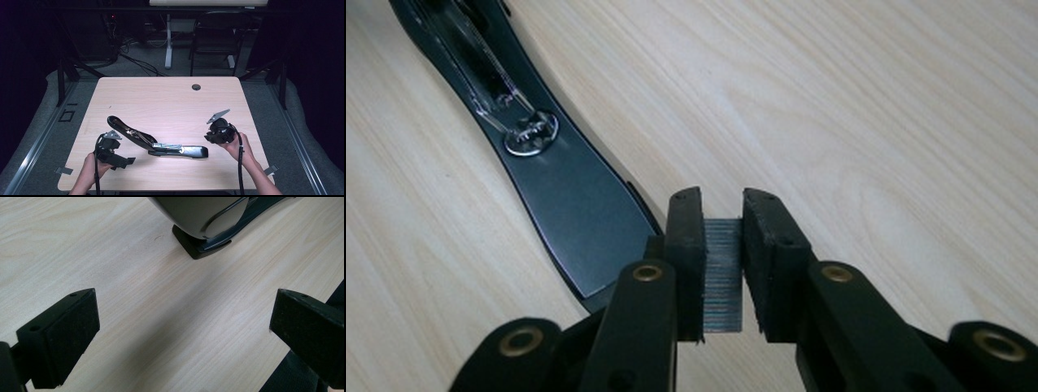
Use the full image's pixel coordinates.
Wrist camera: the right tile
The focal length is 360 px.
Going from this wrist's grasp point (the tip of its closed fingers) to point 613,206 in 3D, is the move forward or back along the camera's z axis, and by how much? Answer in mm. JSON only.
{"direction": "forward", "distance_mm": 55}

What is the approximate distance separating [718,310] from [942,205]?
15.2 cm

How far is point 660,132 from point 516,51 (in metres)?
0.09

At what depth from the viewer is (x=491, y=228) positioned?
180 mm

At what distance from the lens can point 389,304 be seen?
0.17 meters

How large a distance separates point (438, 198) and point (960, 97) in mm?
290

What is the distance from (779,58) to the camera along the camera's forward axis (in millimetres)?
204

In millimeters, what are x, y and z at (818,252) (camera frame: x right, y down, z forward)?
(64, 29, 178)

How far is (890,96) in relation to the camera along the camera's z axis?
0.20m

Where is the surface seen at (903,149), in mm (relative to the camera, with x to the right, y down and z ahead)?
(115, -25, 191)

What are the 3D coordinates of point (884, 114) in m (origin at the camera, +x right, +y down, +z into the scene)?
(0.107, -0.045, 0.196)

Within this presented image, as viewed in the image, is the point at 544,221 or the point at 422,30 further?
the point at 422,30

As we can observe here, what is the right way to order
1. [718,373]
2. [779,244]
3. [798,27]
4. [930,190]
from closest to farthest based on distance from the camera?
1. [779,244]
2. [718,373]
3. [930,190]
4. [798,27]

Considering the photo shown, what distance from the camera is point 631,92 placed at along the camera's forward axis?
0.20 m

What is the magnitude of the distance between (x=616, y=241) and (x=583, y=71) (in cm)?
10.3

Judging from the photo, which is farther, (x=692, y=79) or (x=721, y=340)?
(x=692, y=79)

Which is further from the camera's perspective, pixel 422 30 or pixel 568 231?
pixel 422 30

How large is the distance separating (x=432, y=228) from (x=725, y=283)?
164mm

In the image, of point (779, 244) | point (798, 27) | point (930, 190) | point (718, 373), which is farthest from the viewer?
point (798, 27)

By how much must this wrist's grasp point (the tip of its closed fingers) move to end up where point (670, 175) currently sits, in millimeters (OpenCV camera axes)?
(-20, -17, 75)

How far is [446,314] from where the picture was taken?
171mm

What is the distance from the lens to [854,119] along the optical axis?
0.20 m

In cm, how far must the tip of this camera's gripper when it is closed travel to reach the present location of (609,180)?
7.7

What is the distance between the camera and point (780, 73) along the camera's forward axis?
202 mm

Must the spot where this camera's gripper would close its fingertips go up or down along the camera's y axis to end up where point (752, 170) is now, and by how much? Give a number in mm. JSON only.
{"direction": "up", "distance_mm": 20}

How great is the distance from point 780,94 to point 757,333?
0.419 feet

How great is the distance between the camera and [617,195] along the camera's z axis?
169mm
